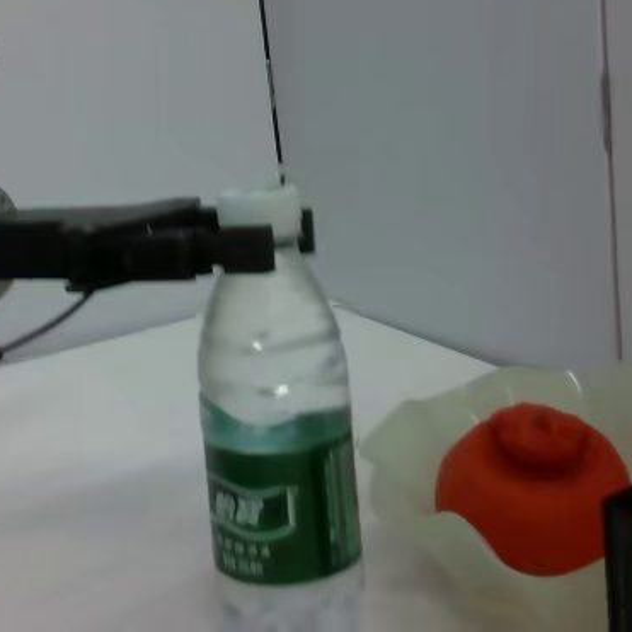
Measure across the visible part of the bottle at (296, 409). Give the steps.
Actual size ≈ 6.2 cm
Edges: (201, 417), (350, 406)
Apparent size = √((350 - 201)² + (417 - 406)²) = 149 px
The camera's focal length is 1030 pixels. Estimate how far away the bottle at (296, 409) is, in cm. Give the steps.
Distance from the camera = focal length · actual size / apparent size = 1030 · 6.2 / 149 = 42.9 cm
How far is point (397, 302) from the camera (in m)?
0.85
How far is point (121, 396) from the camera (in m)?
0.78
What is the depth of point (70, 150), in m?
0.90
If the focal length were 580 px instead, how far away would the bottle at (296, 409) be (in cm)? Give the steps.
Distance from the camera = focal length · actual size / apparent size = 580 · 6.2 / 149 = 24.1 cm
